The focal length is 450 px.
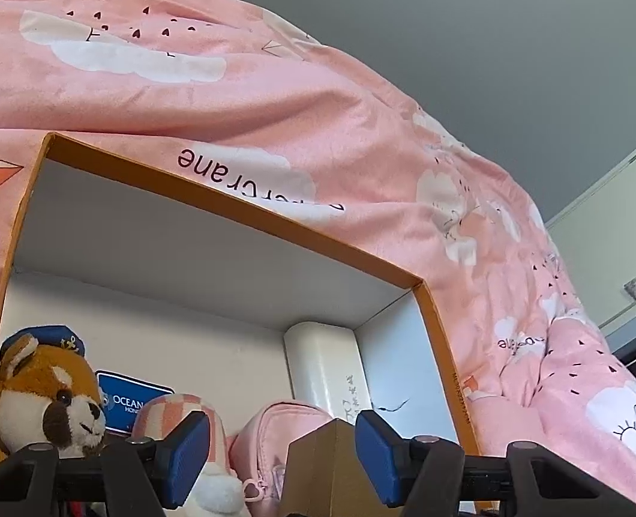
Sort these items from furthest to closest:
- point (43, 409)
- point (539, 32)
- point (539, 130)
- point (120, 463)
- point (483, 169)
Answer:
point (539, 130), point (539, 32), point (483, 169), point (43, 409), point (120, 463)

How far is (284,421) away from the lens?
26.7cm

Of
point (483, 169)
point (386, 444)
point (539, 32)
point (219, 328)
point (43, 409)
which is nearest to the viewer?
point (386, 444)

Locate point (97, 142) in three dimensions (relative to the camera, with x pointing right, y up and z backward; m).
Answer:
(-0.172, 0.097, -0.318)

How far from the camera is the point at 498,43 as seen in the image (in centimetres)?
181.5

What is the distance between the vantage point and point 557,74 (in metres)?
1.90

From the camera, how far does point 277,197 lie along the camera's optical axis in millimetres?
447

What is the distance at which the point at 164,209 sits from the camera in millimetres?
246

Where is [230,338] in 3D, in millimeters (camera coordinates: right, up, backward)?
(-68, -62, -342)

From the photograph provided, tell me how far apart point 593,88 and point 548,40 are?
0.40 m

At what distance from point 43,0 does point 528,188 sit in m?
2.50

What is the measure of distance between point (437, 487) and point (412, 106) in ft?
3.84

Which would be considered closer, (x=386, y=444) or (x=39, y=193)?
(x=386, y=444)

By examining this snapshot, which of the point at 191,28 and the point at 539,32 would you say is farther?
the point at 539,32

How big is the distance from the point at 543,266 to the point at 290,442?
1.04m

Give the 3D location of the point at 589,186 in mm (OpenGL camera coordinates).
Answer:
(1664, 487, -2368)

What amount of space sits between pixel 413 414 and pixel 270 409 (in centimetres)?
12.5

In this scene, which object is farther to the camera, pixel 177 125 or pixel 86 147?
pixel 177 125

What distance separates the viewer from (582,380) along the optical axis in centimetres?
55.1

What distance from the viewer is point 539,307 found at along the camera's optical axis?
89.9 cm

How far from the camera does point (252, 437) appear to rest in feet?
0.81

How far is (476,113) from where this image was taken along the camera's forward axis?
2.07 meters

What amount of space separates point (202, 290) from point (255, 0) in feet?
5.79
